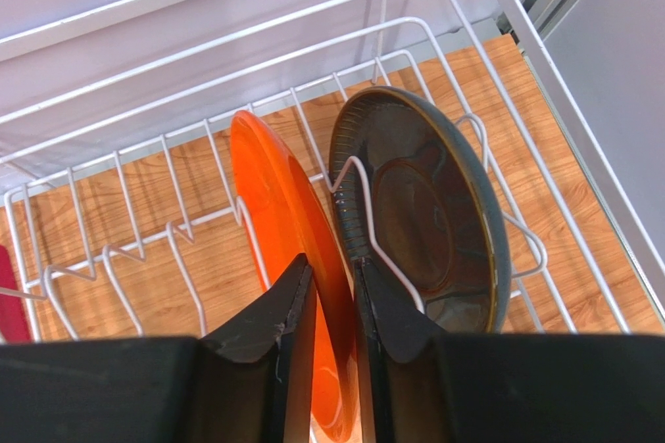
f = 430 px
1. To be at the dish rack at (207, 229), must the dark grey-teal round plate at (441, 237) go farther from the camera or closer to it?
farther
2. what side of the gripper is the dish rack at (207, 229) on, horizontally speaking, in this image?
left
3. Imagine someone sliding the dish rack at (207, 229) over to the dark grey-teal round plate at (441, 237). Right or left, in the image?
right
